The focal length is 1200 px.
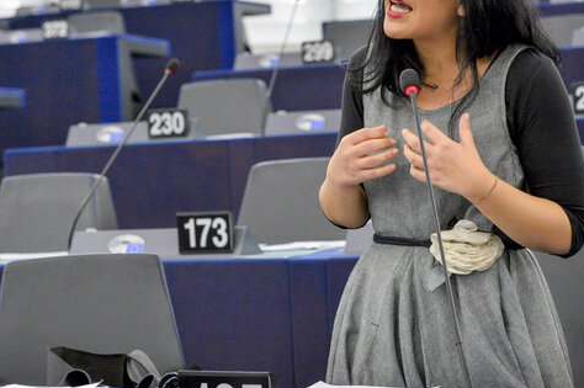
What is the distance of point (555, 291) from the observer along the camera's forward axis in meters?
2.14

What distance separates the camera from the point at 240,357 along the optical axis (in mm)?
2783

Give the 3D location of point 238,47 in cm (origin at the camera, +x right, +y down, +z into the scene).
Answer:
(-35, -95, 773)

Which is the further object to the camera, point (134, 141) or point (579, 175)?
point (134, 141)

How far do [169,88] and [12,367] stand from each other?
527cm

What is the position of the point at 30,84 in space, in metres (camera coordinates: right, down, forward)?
(-1.40, -0.59, 6.39)

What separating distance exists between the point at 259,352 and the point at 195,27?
197 inches

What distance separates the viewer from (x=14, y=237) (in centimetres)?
362

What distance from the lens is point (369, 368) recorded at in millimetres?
1563

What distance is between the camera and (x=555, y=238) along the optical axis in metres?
1.43

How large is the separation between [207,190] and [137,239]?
135cm

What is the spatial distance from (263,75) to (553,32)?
435 cm

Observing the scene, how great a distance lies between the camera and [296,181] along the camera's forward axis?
3323 mm

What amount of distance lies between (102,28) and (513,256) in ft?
20.3

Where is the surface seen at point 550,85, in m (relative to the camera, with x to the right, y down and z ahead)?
(0.32, -0.13, 1.48)

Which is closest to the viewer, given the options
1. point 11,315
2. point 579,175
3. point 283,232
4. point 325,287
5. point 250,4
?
point 579,175

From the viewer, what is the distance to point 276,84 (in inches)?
229

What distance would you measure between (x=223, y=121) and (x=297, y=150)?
2.56ft

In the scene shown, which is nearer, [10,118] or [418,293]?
[418,293]

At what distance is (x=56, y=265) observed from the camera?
2.15m

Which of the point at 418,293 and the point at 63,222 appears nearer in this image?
the point at 418,293

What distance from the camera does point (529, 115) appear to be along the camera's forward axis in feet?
4.82

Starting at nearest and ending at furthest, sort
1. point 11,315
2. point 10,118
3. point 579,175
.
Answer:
point 579,175
point 11,315
point 10,118
